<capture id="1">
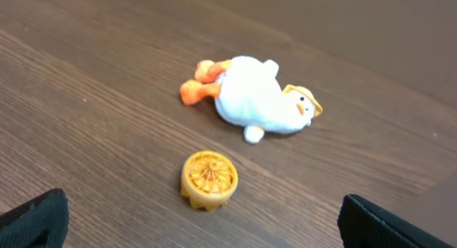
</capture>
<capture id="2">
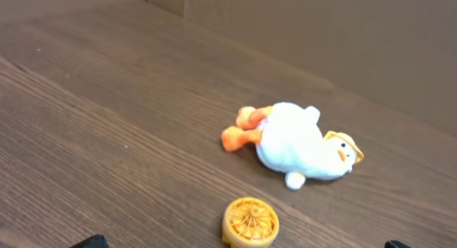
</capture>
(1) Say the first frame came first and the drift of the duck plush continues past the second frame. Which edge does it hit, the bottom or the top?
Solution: the bottom
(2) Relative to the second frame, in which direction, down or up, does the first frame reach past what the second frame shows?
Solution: down
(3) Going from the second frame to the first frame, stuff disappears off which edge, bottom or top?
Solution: top
